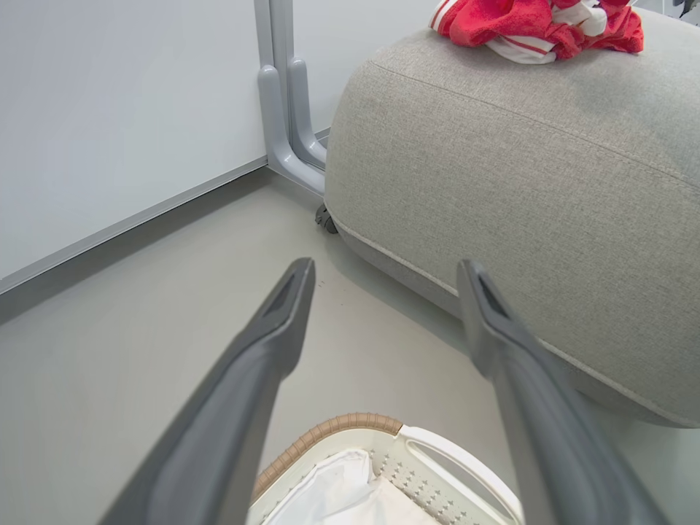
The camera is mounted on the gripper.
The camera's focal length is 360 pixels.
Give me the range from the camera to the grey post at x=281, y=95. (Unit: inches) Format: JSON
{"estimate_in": 24.6}

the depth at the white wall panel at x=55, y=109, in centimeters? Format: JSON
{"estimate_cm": 40.5}

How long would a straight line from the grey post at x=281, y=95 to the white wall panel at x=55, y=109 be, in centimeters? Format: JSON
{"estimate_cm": 32.9}

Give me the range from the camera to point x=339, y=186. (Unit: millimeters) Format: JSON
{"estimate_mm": 473}

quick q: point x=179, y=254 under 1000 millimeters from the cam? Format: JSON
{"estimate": true}

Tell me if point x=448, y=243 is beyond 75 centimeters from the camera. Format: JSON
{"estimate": false}

